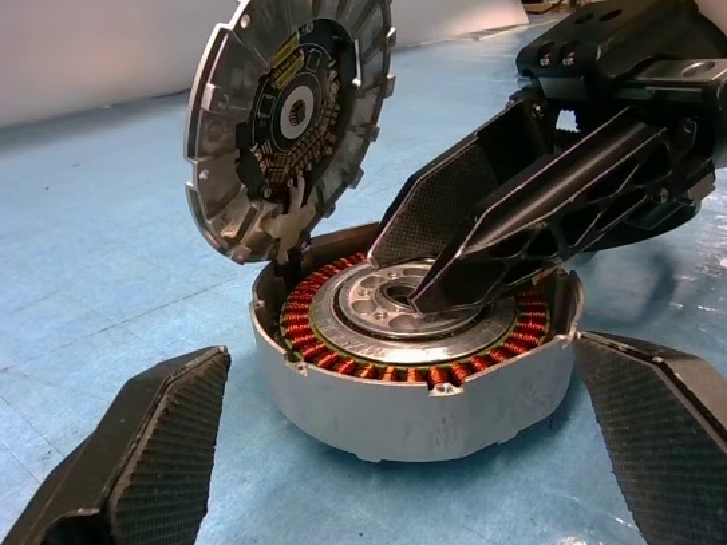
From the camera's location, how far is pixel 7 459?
139mm

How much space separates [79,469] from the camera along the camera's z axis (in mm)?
63

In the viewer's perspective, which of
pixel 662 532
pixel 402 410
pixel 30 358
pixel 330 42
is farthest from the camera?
pixel 30 358

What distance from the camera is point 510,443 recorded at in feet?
0.453

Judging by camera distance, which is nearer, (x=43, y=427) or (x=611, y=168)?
(x=611, y=168)

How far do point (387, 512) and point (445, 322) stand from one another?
0.159ft

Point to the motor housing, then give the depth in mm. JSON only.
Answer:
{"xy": [417, 405], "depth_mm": 112}

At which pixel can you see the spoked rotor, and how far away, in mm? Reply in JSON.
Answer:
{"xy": [419, 312], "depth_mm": 143}

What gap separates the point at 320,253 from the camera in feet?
0.589

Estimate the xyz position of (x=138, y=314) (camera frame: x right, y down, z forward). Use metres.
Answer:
(-0.087, 0.016, 0.201)

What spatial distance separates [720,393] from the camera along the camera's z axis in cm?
7.1

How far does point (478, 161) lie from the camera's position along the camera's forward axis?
16.9 centimetres

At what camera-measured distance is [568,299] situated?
141 mm

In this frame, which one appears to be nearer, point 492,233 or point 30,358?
point 492,233

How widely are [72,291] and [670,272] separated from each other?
0.807ft

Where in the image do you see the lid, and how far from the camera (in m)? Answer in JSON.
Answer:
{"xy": [292, 109], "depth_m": 0.145}

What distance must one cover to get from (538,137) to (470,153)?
22 mm

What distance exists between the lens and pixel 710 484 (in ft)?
0.216

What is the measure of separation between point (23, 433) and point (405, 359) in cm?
11.3

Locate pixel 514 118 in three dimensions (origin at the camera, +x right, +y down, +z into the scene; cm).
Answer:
(4.7, -4.8, 16.7)
